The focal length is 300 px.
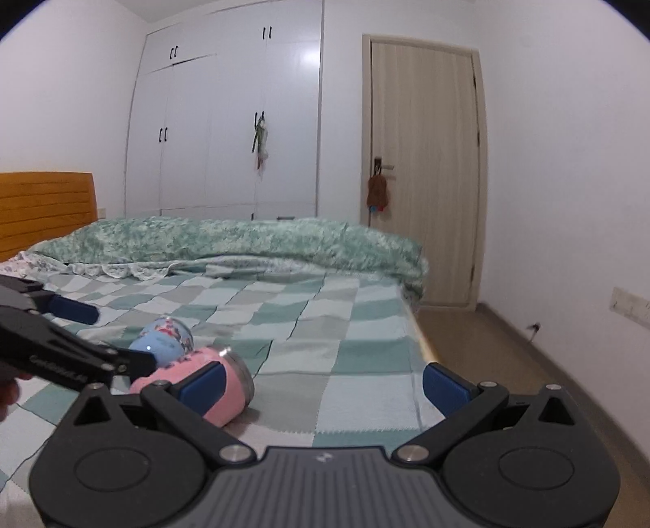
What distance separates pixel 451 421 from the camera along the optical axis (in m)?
0.069

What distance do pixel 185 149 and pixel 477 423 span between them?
2.521 metres

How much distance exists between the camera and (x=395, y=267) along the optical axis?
3.091 feet

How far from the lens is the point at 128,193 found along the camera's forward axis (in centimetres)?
211.5

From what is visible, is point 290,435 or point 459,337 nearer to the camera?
point 290,435

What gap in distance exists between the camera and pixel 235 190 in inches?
80.40

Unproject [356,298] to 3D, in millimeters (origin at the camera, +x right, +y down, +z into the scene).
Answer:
(61, 11, 657)

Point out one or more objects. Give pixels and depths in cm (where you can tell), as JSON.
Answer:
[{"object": "pink cup", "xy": [232, 386]}, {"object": "rolled green quilt", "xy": [244, 240], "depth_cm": 94.8}, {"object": "orange headboard", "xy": [41, 207]}, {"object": "blue cup", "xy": [163, 341], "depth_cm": 31.2}, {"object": "door", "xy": [423, 171], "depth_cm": 190.5}]

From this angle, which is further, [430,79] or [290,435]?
[430,79]

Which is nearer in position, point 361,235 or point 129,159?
point 361,235

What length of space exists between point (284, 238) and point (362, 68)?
169.0 centimetres

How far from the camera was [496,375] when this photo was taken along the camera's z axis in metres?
1.276

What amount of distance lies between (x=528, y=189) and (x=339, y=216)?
49.63 inches

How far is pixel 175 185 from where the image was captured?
2065 millimetres

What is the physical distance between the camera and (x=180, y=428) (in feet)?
0.208

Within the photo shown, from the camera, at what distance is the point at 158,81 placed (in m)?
1.822

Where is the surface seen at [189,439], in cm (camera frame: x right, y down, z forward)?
(-3.3, 3.5, 6.1)

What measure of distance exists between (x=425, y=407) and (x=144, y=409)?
27.3 cm
